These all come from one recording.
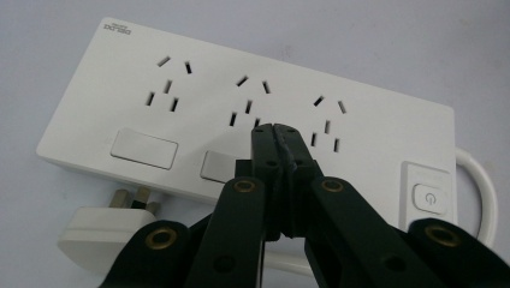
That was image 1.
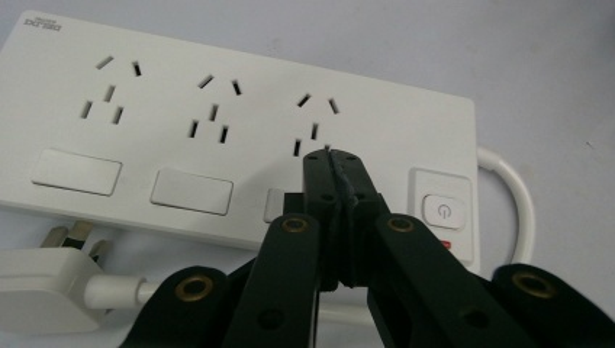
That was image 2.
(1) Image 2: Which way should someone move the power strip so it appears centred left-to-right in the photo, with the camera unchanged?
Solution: right
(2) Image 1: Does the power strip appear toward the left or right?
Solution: left
